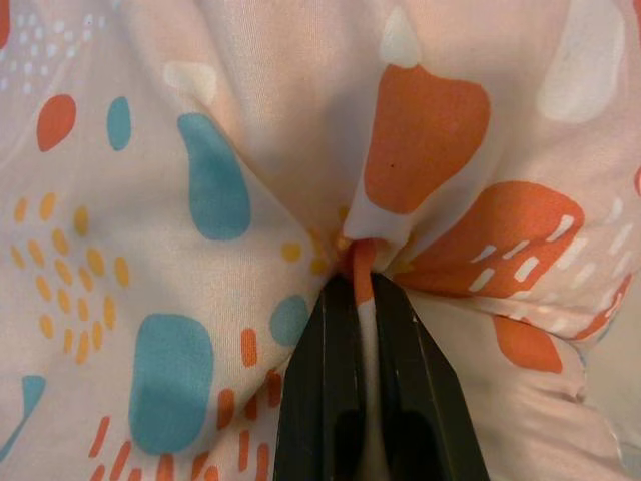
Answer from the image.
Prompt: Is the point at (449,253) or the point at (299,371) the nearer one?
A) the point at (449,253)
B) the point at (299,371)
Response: B) the point at (299,371)

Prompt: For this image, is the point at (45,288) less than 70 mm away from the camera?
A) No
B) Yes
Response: A) No

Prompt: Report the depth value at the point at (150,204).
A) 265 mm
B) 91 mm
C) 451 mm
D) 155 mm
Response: B) 91 mm

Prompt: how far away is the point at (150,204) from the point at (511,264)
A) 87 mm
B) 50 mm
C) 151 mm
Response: A) 87 mm

